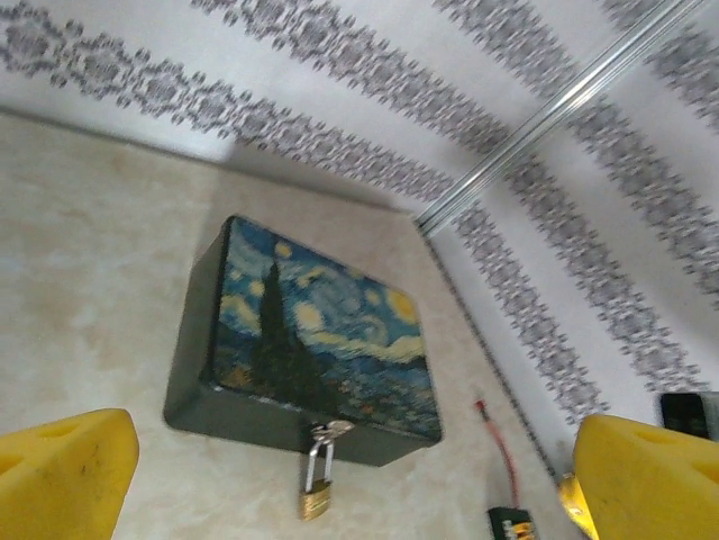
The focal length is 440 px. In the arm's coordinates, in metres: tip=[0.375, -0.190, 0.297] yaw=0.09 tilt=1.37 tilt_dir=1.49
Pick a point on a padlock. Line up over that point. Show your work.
Padlock: at (316, 495)
Where the gripper would land: below the picture
Offset right in the picture: about 0.164 m
Offset up in the picture: about 0.108 m
Picture right, in the arm's axes = (cos(yaw), sin(yaw)) = (cos(0.09), sin(0.09)) = (0.996, 0.090)
Picture up, in the arm's axes = (-sin(yaw), cos(yaw)) = (-0.090, 0.996)
Move = offset right * picture right + offset up * picture up = 0.164 * (0.996, 0.090) + 0.108 * (-0.090, 0.996) = (0.154, 0.122) m
Goal = tip + move = (0.375, -0.190) + (0.154, 0.122) = (0.529, -0.068) m
Length of the move = sqrt(0.154^2 + 0.122^2) = 0.196 m
Lined up to begin with (within 0.02 m)? 0.196 >= 0.02, so no
